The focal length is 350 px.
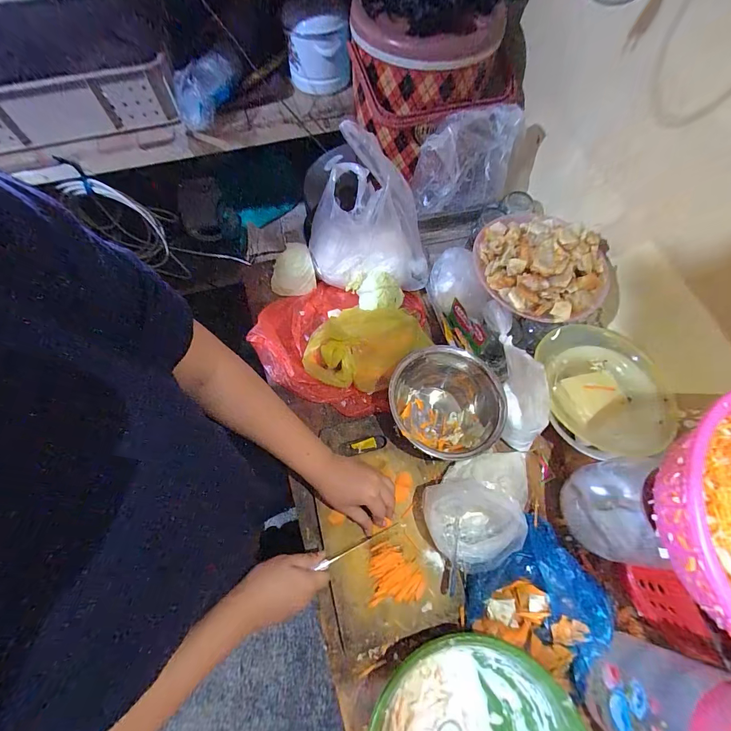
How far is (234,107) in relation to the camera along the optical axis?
1.003 m

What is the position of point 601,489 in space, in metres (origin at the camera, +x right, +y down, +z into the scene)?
(0.354, 0.185, 0.518)

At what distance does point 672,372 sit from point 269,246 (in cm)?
133.8

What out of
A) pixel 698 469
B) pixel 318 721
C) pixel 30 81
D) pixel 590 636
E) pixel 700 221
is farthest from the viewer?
pixel 318 721

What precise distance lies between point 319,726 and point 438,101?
1.600 m

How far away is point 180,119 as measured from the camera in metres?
0.986

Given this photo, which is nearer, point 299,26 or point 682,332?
point 682,332

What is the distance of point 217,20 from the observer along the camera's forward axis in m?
0.885

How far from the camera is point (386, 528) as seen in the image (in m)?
0.510

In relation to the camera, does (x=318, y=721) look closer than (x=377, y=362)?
No

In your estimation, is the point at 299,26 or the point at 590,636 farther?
the point at 299,26

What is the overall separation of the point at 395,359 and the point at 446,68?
52.0 centimetres

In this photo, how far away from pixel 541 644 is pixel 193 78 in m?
1.413

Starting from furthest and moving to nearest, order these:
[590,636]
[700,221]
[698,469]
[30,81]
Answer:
1. [30,81]
2. [700,221]
3. [590,636]
4. [698,469]

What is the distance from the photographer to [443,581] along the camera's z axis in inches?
19.27

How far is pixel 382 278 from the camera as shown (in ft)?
2.020

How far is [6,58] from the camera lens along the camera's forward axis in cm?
81.3

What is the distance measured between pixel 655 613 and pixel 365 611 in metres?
0.394

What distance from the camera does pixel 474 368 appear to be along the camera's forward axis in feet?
1.785

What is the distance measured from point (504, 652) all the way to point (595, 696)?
0.389 feet

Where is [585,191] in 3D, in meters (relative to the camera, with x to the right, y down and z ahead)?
(0.401, -0.317, 0.633)

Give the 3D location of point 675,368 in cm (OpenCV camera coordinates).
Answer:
(48.8, 0.5, 54.6)

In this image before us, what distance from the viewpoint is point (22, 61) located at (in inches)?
32.47
